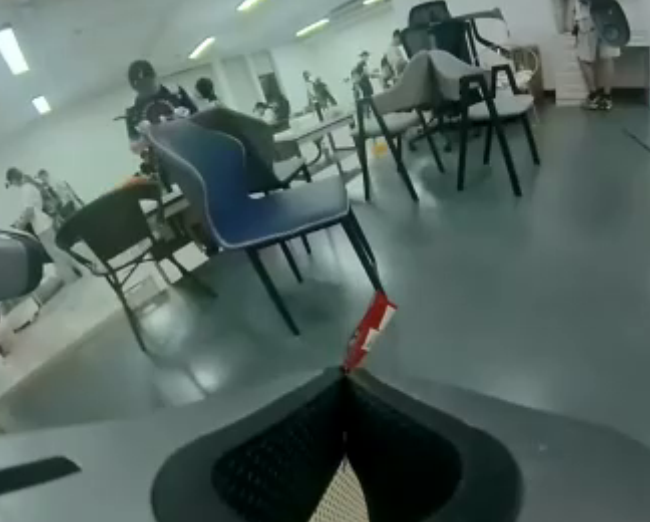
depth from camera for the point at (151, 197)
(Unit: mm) 1265 millimeters
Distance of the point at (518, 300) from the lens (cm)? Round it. 91 centimeters
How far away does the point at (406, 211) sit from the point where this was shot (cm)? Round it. 165 centimeters
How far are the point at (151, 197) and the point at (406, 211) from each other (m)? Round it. 1.32 meters
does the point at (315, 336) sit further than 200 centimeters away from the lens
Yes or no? No
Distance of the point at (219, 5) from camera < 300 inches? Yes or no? Yes
